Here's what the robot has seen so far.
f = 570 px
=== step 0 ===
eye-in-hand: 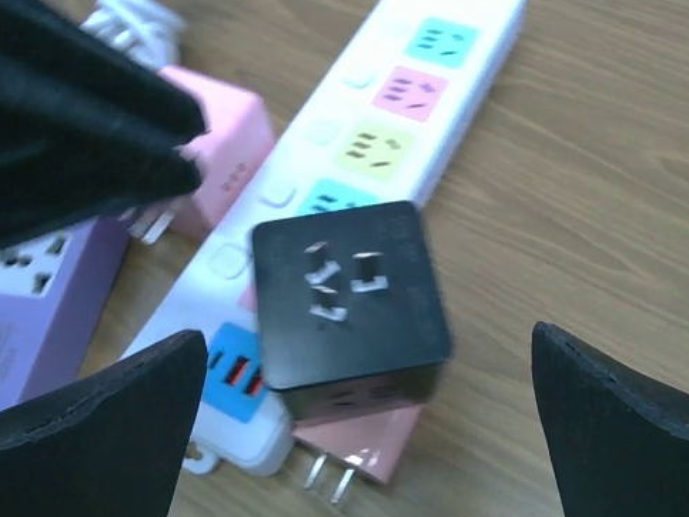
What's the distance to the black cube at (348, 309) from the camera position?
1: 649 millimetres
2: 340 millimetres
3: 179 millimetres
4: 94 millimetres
3

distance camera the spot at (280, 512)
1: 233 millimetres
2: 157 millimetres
1

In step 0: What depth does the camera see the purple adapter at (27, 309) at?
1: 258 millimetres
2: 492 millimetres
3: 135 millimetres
1

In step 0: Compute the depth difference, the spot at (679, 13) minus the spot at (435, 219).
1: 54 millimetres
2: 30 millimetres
1

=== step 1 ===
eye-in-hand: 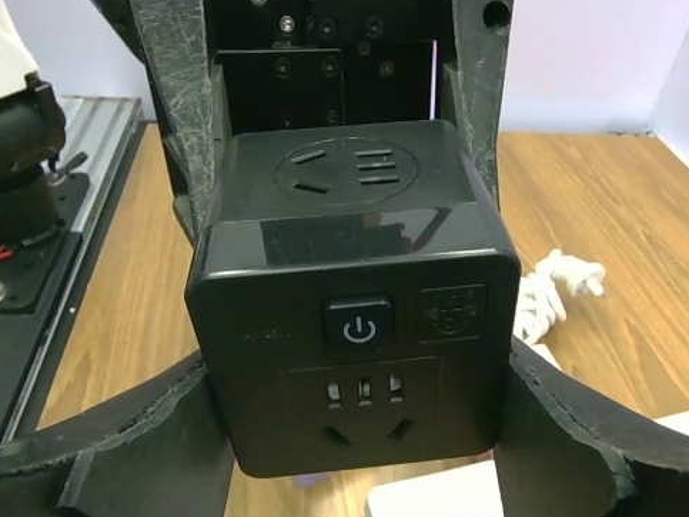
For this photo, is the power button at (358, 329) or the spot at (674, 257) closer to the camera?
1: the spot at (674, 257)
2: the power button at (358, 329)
2

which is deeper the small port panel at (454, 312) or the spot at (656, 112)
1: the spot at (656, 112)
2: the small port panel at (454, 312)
1

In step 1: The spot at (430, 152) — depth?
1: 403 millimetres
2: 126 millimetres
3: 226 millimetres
2

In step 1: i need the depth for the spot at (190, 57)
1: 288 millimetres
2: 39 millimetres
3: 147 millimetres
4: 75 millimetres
3

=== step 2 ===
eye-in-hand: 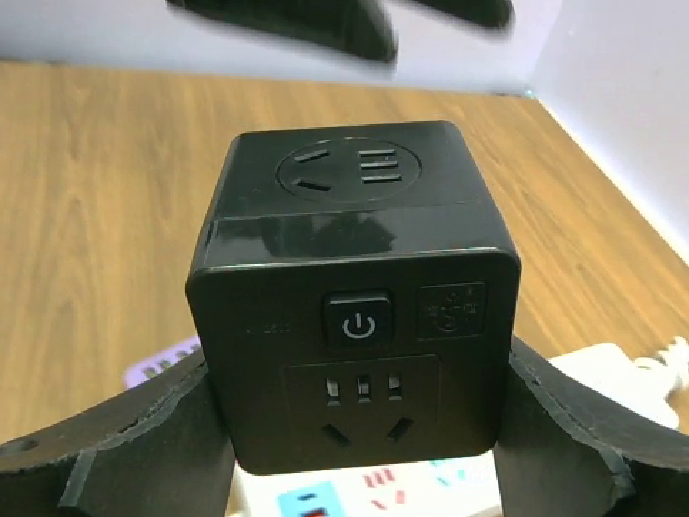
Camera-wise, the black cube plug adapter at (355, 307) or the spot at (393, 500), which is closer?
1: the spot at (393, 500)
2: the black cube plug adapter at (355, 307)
2

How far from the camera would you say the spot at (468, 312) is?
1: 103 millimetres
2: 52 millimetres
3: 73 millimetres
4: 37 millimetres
1

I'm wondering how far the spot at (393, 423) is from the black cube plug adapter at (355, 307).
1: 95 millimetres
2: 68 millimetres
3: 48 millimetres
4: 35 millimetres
4

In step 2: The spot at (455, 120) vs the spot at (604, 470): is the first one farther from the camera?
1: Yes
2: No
1

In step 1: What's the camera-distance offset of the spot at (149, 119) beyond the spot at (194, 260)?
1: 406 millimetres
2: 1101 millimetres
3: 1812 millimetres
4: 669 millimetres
4

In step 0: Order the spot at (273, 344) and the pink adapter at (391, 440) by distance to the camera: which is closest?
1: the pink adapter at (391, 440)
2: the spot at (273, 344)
2

